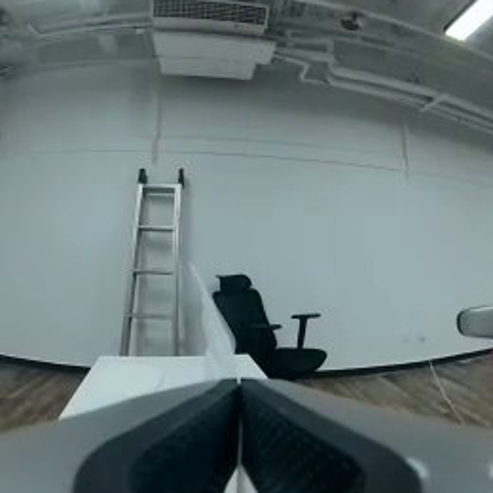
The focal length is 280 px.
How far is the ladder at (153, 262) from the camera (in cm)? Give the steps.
Physical size ≈ 40.0 cm
Edges: (131, 262), (179, 263)
Size in the image = √((179 − 131)² + (263 − 262)²) = 48 px
Depth = focal length × physical size / size in the image = 280 × 40.0 / 48 = 233.3 cm
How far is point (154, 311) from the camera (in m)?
2.279
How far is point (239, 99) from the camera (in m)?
2.444
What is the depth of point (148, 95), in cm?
235.6
